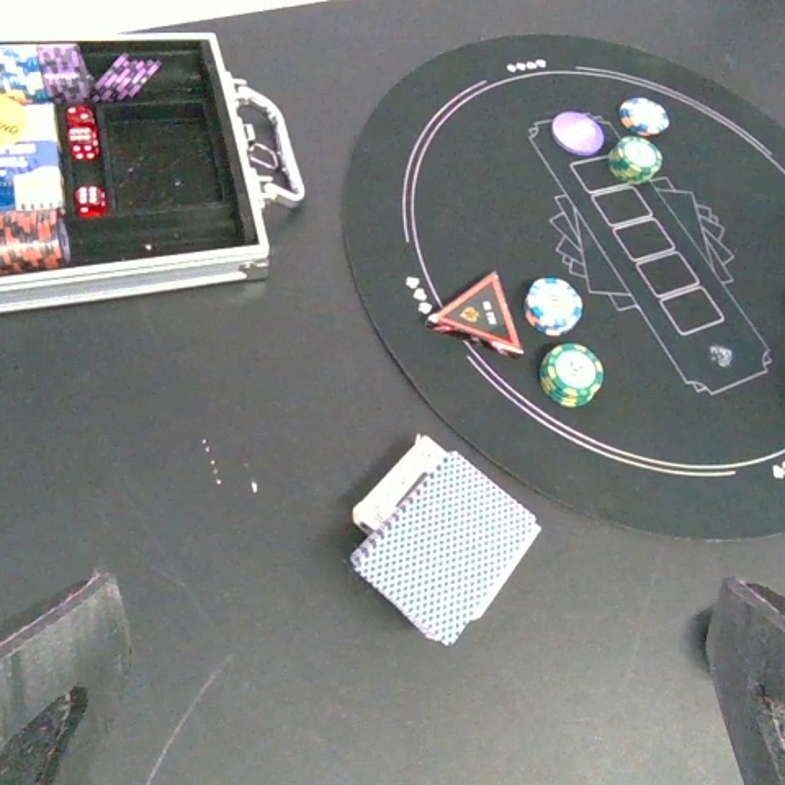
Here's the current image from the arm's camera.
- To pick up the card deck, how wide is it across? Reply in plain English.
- I'd put it at 3.5 inches.
